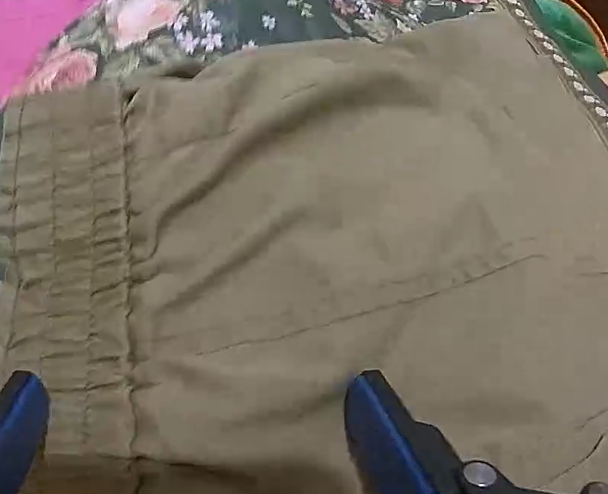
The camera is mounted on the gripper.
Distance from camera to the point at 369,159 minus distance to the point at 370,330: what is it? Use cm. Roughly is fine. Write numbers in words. four centimetres
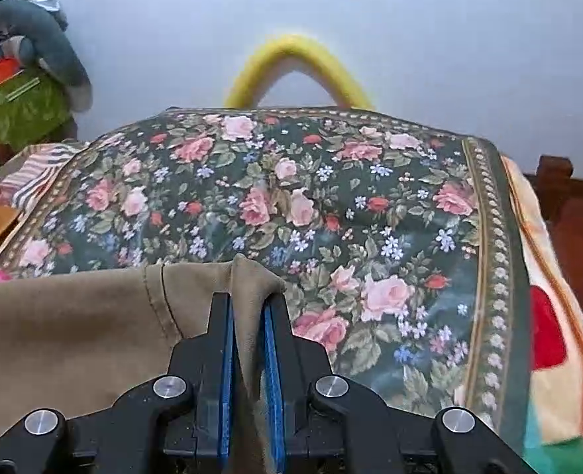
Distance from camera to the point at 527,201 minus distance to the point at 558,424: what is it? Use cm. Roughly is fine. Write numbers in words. twenty-two centimetres
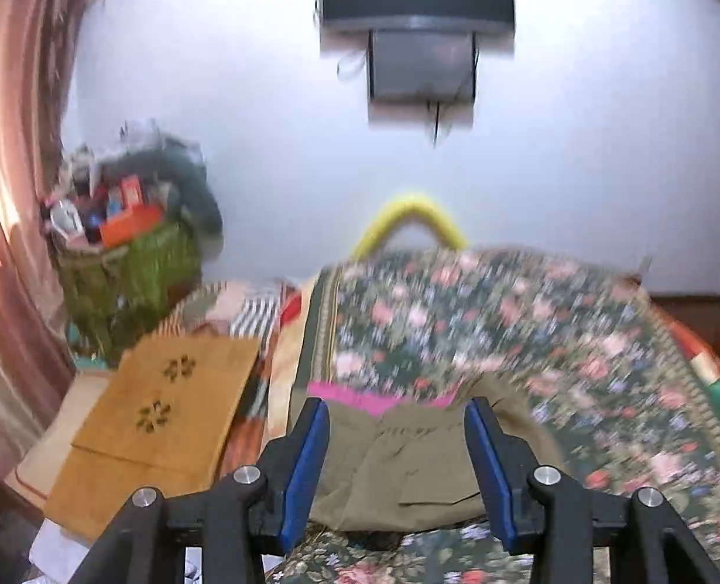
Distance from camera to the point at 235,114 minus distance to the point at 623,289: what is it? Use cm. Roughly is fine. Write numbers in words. sixty-eight centimetres
